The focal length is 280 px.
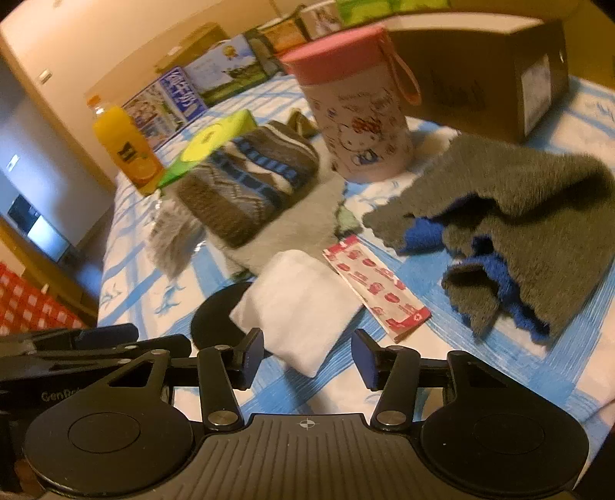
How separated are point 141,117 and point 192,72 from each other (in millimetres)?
251

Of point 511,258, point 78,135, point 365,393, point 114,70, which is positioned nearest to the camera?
point 511,258

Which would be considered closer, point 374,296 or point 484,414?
point 484,414

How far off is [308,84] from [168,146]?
0.790m

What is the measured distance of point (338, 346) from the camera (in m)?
0.181

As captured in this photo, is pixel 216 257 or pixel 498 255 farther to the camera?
pixel 216 257

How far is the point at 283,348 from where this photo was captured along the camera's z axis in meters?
0.185

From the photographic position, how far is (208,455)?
0.144 ft

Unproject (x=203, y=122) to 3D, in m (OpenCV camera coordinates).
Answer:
(-0.327, -0.459, 0.803)

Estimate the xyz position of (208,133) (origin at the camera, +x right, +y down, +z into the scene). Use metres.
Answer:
(-0.126, -0.172, 0.331)

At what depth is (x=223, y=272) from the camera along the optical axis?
0.909ft

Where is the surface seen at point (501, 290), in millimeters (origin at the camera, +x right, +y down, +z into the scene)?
(105, 13, 128)

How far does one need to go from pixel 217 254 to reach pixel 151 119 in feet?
2.798

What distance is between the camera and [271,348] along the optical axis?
0.614 feet

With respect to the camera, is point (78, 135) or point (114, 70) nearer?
point (114, 70)

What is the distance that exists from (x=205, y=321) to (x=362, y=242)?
148mm

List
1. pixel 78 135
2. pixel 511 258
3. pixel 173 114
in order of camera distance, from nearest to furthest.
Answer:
pixel 511 258 < pixel 173 114 < pixel 78 135

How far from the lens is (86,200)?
228.0cm

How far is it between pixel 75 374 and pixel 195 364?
2.58 inches

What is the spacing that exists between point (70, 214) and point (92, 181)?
1.484 ft

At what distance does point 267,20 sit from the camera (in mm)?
1407

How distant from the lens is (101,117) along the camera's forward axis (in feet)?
1.456

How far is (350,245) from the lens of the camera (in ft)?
0.723
